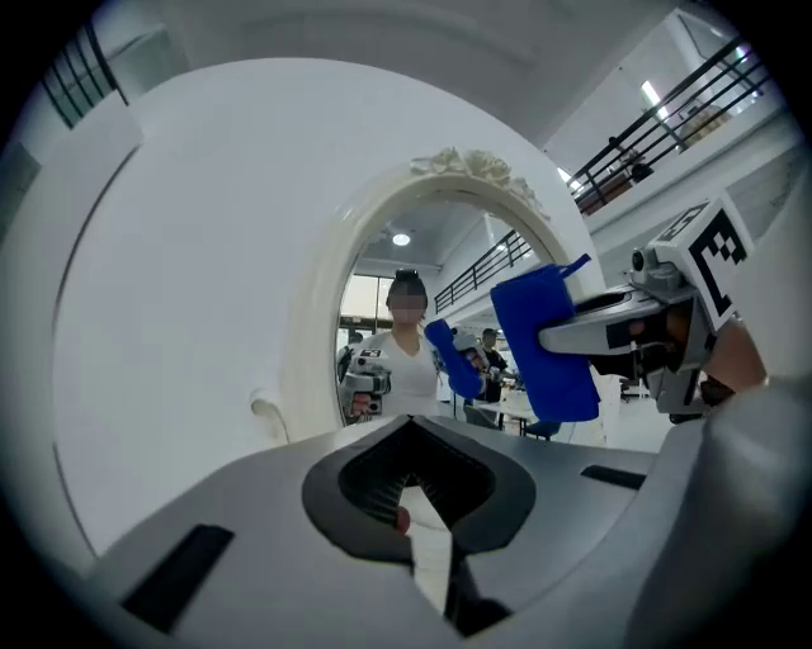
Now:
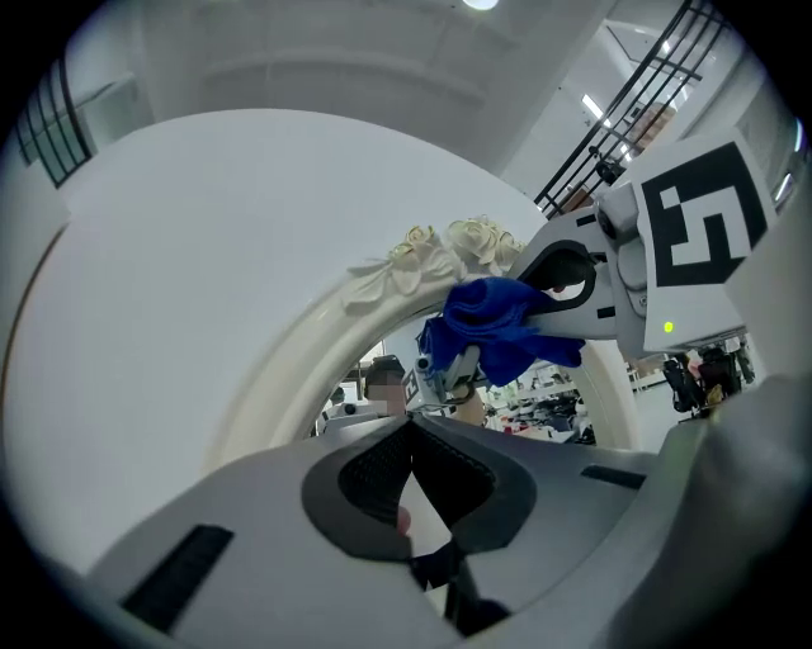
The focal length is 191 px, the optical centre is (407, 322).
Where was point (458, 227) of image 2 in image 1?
[469, 151]
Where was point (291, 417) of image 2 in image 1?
[384, 197]
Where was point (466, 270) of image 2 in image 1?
[470, 172]
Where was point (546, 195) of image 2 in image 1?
[586, 172]
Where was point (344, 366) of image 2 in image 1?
[407, 190]
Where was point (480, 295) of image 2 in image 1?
moved
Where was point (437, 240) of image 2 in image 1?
[456, 154]
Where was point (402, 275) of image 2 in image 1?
[437, 165]
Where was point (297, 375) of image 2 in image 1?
[388, 186]
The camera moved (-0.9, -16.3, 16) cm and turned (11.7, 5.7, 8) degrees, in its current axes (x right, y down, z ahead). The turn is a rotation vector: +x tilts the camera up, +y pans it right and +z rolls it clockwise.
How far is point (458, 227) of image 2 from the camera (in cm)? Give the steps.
In image 1: (469, 151)
Lens distortion: too large to triangulate
Depth: about 17.9 cm
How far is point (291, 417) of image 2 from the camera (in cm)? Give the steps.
In image 1: (384, 197)
Lens distortion: too large to triangulate
Depth: about 9.2 cm
